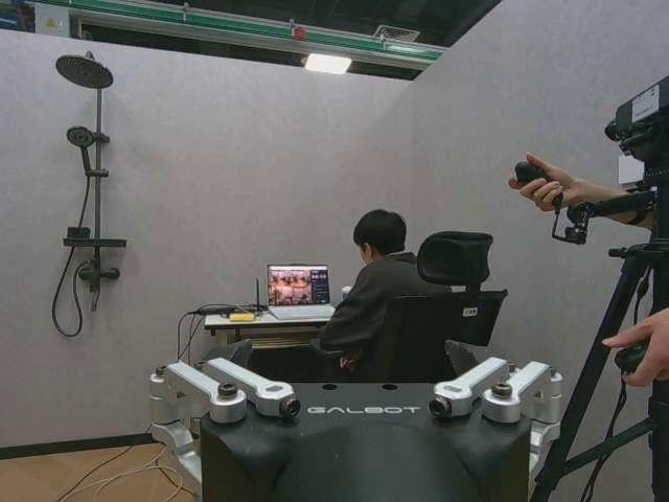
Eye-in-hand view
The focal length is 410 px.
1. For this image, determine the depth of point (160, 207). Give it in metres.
Around 2.26 m.
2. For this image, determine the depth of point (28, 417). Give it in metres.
Around 2.10 m.
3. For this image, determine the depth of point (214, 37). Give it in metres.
Around 3.91 m.
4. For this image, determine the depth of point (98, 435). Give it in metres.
Around 2.19 m.
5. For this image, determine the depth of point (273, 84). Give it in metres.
Around 2.42 m.
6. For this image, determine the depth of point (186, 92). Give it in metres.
Around 2.29 m.
